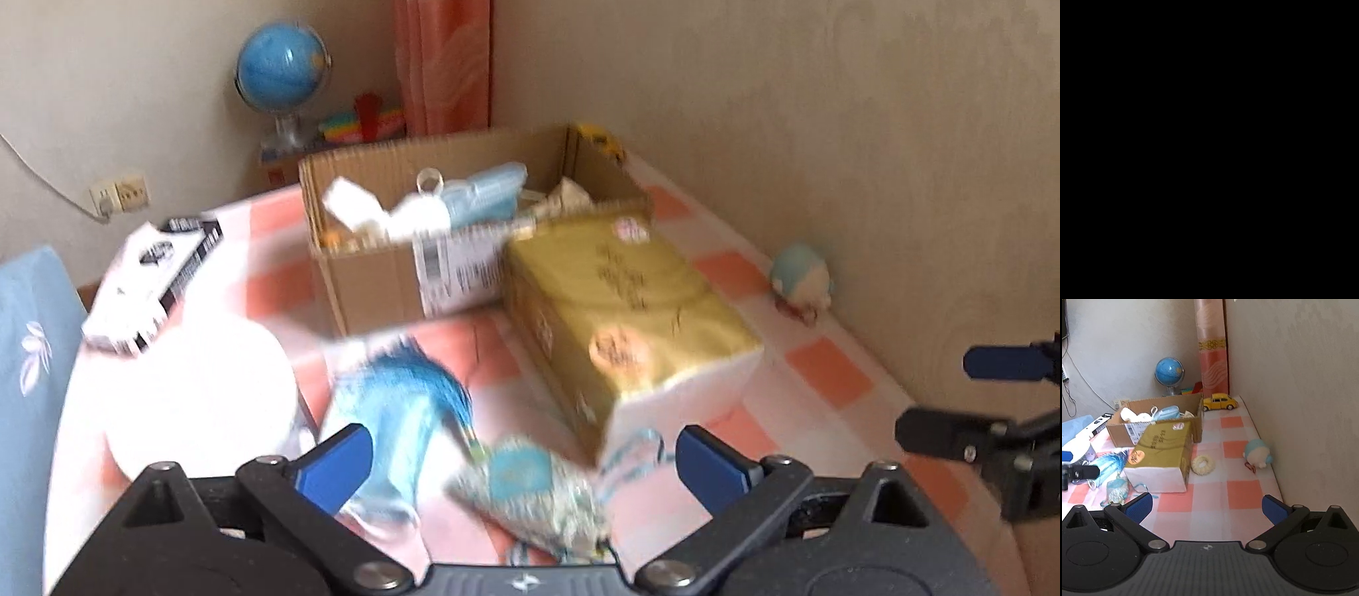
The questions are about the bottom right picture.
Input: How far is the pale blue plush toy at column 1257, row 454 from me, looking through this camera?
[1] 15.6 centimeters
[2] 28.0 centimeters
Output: [2]
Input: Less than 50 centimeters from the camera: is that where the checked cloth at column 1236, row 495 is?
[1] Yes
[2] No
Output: [1]
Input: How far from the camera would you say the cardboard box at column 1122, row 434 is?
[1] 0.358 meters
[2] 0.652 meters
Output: [1]
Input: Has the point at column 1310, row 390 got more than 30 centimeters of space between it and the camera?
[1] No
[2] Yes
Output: [1]
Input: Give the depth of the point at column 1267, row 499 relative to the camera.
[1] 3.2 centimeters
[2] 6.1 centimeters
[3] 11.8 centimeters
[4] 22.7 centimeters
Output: [3]
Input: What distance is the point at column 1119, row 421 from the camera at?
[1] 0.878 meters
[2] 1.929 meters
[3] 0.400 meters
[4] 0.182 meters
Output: [3]
